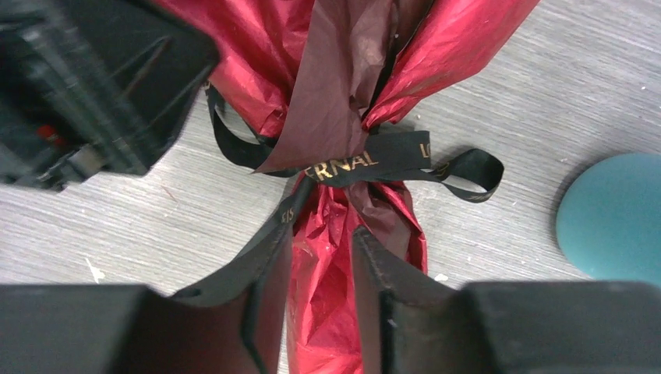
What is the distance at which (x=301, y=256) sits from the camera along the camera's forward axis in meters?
0.213

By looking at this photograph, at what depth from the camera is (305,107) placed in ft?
0.535

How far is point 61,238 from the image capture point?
0.865ft

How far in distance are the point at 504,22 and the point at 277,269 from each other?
145mm

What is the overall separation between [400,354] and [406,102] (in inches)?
6.35

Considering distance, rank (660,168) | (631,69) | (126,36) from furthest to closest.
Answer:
(631,69) > (660,168) > (126,36)

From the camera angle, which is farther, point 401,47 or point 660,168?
point 660,168

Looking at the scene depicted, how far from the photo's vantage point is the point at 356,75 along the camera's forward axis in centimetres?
18.5

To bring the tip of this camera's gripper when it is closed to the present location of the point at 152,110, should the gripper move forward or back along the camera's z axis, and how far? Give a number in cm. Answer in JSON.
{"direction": "back", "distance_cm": 3.2}

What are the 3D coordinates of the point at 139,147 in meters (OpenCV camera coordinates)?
(-0.061, -0.014, 0.109)

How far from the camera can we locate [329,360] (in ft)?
0.752

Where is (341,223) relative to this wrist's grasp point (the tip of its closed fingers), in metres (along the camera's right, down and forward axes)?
(0.013, 0.002, 0.062)

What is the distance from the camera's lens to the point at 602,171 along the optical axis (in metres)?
0.233

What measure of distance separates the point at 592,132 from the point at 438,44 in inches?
7.04

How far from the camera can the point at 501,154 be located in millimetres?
252

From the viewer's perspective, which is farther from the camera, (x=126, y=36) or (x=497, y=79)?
(x=497, y=79)

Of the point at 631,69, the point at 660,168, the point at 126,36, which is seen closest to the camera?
the point at 126,36

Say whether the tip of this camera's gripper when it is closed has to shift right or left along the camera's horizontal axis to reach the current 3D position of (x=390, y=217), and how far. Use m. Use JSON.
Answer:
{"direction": "right", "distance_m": 0.044}

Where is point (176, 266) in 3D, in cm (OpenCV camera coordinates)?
(-12.0, 6.0, 27.0)

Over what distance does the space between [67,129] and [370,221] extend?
0.154 meters

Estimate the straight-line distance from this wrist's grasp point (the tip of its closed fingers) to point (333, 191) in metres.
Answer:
0.060

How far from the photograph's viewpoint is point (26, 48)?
0.087 metres

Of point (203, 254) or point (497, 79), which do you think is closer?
point (497, 79)

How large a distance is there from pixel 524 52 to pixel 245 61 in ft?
0.636

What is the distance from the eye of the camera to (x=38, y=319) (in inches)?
1.25

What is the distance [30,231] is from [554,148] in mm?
410

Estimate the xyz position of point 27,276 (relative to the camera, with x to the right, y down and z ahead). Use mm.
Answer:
(-242, 69, 271)
